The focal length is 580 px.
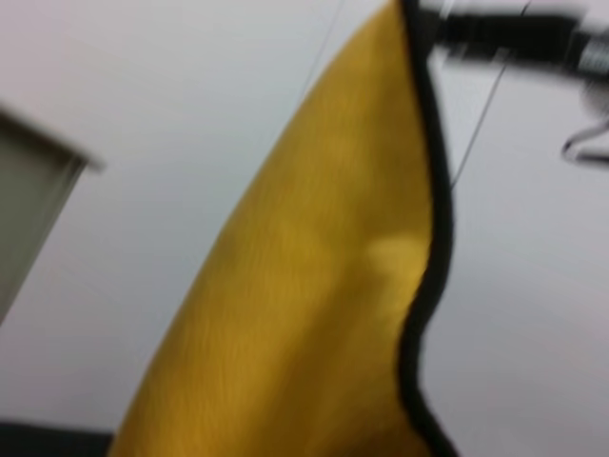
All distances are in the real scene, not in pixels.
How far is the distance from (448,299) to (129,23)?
22.99 inches

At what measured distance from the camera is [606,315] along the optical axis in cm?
79.1

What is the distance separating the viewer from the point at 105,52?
0.527 metres

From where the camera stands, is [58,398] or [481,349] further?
[481,349]

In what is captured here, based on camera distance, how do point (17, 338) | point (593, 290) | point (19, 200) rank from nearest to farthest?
point (19, 200), point (17, 338), point (593, 290)

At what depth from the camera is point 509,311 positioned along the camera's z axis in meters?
0.835

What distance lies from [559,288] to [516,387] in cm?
15.3

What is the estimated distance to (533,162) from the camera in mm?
880

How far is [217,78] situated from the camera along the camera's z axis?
60.6cm

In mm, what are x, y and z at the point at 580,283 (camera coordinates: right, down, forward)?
(392, 73, 813)

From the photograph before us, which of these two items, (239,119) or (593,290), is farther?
(593,290)

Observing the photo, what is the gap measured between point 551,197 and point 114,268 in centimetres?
62.8

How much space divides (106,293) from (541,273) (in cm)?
59.8

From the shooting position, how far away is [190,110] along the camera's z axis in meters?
0.591

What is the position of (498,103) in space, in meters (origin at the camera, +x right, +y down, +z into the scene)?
(0.315, -0.201, 0.920)

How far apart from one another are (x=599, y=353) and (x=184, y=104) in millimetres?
625

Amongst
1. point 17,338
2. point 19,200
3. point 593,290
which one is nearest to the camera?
point 19,200

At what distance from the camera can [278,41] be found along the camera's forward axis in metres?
0.652

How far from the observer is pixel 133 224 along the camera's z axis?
0.571 m

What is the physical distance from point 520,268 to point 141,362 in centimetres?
54.8

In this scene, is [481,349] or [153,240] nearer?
[153,240]

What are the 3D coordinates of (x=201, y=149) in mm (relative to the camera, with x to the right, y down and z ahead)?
(-101, -86, 606)

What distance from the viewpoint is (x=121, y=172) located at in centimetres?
55.5
